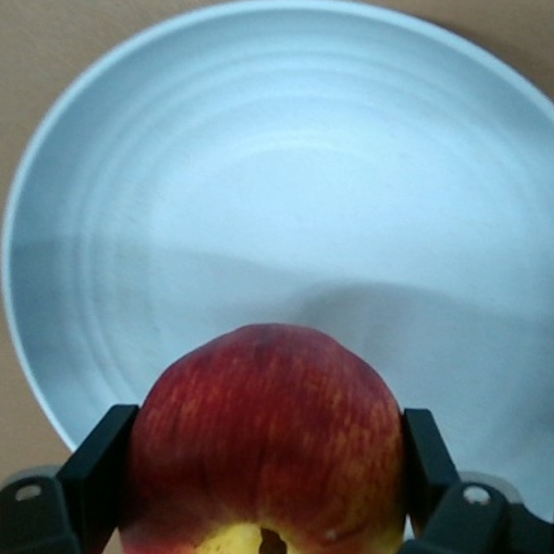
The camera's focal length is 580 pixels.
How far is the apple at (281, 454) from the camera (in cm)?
12.7
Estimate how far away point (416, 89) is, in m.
0.16
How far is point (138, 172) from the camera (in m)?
0.19
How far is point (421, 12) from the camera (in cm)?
16.4
